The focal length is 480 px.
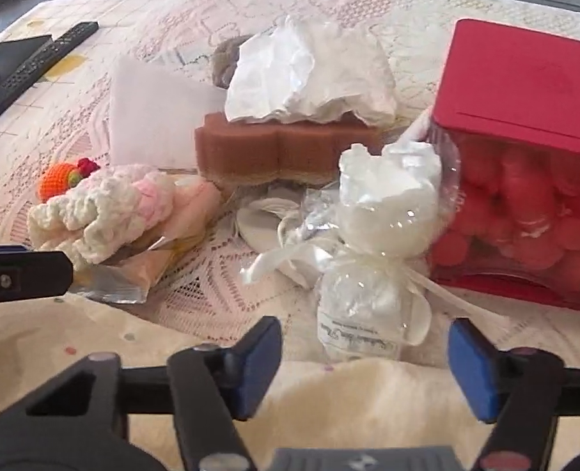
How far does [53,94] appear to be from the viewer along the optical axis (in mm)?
494

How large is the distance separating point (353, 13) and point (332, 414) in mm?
478

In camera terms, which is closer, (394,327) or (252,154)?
(394,327)

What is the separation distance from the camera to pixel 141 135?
373mm

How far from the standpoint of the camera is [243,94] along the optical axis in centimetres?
31.9

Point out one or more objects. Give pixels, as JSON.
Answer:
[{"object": "red-lidded clear box", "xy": [550, 160]}]

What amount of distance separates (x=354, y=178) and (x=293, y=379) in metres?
0.085

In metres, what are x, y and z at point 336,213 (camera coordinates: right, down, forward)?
(0.020, -0.009, 0.209)

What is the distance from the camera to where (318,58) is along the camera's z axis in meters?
0.305

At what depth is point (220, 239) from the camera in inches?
12.47

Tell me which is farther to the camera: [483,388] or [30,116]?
[30,116]

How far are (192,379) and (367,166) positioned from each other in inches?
5.07

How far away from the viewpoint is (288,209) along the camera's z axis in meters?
0.303

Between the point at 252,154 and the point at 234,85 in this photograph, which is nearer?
the point at 252,154

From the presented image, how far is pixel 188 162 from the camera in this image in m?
0.373

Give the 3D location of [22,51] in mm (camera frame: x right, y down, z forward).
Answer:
(-395, -252, 575)

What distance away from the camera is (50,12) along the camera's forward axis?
697 mm

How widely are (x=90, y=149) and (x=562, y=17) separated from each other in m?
0.567
